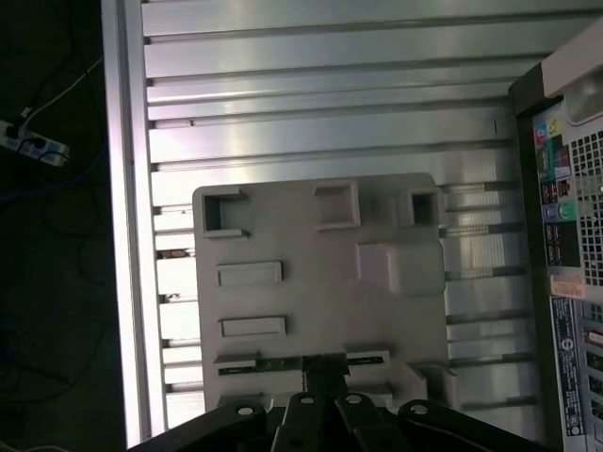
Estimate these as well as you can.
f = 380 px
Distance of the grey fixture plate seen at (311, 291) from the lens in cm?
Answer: The camera sees the grey fixture plate seen at (311, 291) at a depth of 32.8 cm.
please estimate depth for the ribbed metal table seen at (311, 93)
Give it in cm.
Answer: The camera is separated from the ribbed metal table seen at (311, 93) by 34.4 cm.
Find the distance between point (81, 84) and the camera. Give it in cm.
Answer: The camera is separated from point (81, 84) by 117.1 cm.
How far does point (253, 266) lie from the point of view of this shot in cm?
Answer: The image puts point (253, 266) at a depth of 31.8 cm.
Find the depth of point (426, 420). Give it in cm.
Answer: The estimated depth of point (426, 420) from the camera is 10.5 cm.
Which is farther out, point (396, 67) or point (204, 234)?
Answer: Seen from the camera, of point (396, 67) and point (204, 234) the further one is point (396, 67).
